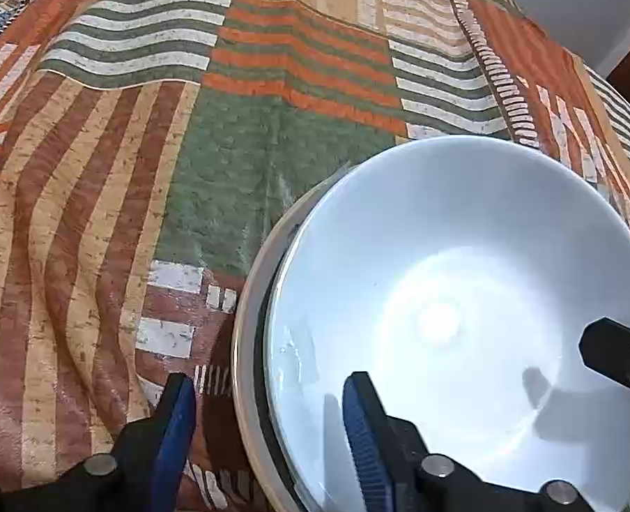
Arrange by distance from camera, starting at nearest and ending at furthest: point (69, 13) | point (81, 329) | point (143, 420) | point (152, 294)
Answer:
point (143, 420), point (81, 329), point (152, 294), point (69, 13)

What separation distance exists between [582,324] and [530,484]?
0.07m

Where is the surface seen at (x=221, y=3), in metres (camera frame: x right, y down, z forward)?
(-0.056, -0.164, 0.237)

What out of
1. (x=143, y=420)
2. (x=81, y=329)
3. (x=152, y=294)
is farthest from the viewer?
(x=152, y=294)

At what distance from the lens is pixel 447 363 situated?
5.76 inches

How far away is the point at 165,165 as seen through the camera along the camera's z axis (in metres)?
0.17

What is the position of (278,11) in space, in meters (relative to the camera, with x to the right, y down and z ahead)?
(-0.021, -0.162, 0.250)

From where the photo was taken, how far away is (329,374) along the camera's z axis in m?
0.12

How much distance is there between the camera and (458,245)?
0.15m

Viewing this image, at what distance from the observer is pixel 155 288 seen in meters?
0.14

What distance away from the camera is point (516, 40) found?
1.129 ft

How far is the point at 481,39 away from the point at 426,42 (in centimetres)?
5.2

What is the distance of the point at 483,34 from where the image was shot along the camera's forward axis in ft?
1.01

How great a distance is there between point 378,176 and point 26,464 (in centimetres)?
14.1

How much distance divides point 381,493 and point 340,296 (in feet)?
0.22

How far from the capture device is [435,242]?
0.499 ft

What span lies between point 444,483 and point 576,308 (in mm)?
115

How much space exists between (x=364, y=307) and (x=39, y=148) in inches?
5.61

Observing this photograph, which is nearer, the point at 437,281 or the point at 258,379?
the point at 258,379

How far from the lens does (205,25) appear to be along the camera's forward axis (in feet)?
0.72

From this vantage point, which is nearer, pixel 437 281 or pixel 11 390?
pixel 11 390

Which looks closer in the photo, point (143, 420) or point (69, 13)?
point (143, 420)

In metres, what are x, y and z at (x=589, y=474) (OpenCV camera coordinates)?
(0.104, 0.078, 0.119)
